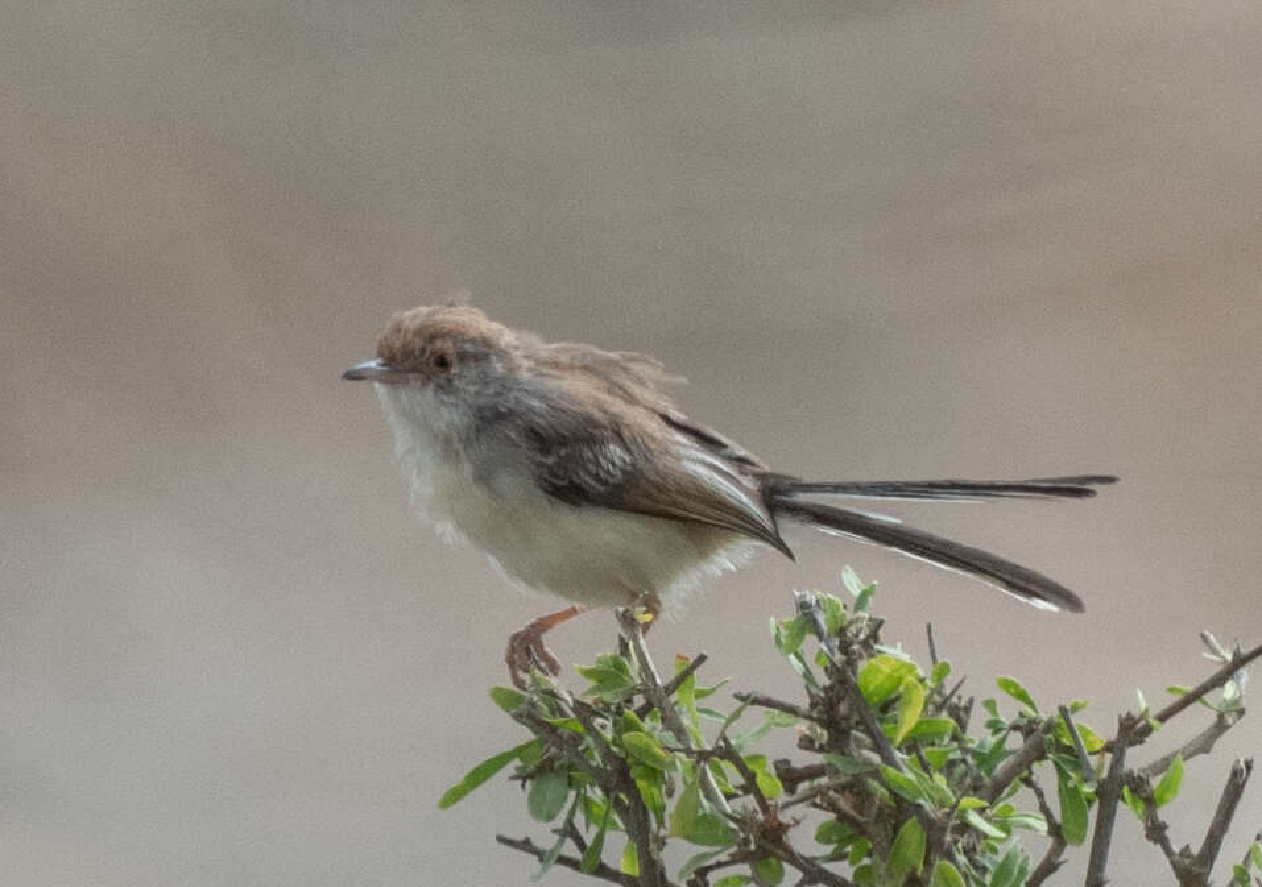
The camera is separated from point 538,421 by 376 mm.
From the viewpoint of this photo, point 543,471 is 369 mm away.
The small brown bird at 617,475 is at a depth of 370 mm.
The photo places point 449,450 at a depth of 375 mm.
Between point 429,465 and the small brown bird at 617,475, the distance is 32 mm.
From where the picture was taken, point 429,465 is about 378 mm away.
